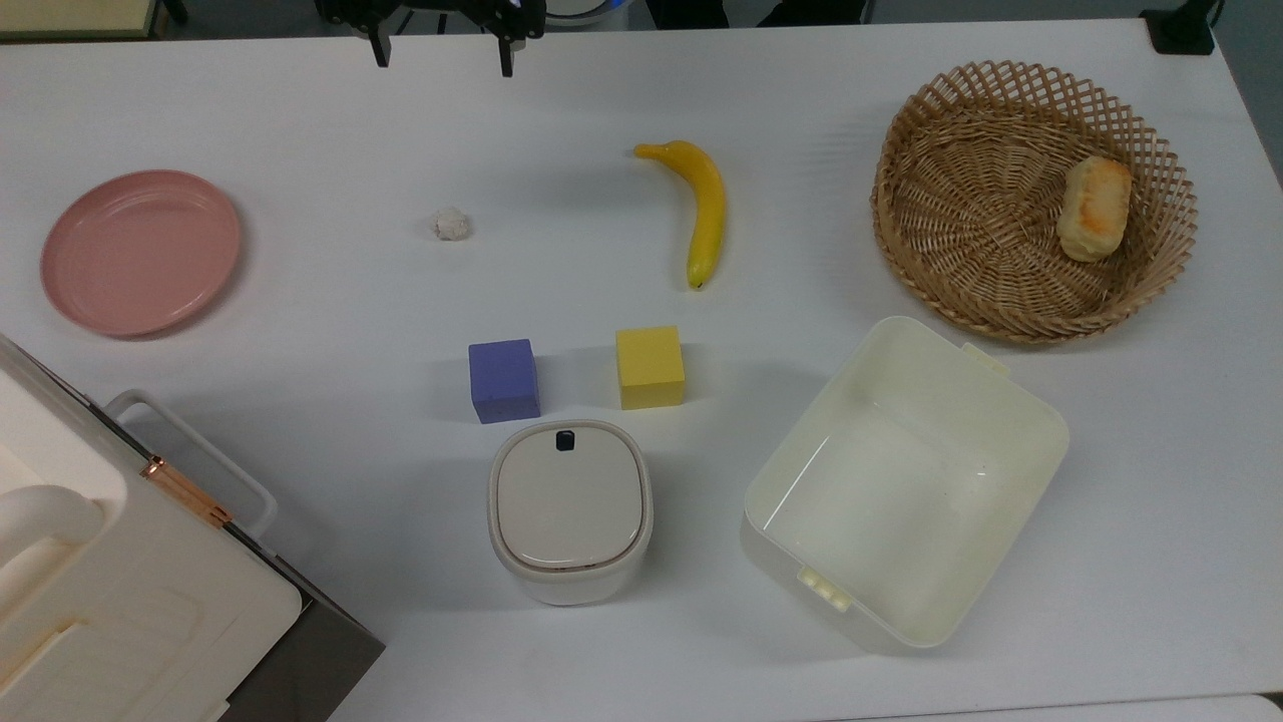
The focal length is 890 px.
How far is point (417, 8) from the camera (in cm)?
61.3
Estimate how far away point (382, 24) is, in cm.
64.7
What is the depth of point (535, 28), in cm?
62.4
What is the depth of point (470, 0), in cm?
59.8
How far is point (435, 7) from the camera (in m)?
0.612
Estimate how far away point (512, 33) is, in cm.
62.9
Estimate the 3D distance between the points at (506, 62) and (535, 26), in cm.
4.6
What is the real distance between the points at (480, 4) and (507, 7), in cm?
2.2
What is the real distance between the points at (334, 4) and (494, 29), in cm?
10.9
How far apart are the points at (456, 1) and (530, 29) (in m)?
0.054
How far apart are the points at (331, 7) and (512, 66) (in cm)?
13.1
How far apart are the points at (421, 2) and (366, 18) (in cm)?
4.5
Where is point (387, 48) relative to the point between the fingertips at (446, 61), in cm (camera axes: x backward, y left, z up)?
0.8, 4.2, 0.7
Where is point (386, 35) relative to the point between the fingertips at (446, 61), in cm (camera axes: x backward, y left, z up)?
1.4, 4.1, 1.5
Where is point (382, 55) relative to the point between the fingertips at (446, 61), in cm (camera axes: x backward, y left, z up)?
1.8, 4.3, -0.1
